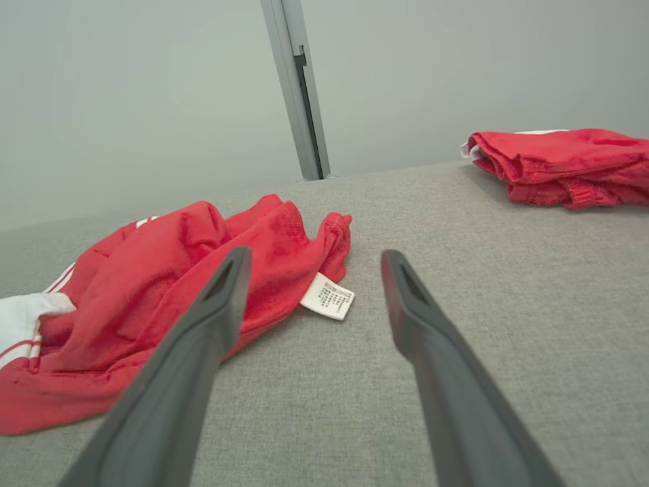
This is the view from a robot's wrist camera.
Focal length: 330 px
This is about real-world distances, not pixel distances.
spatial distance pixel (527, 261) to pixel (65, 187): 986 mm.
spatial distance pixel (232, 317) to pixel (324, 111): 629 mm.
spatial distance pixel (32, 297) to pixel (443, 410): 303 mm.
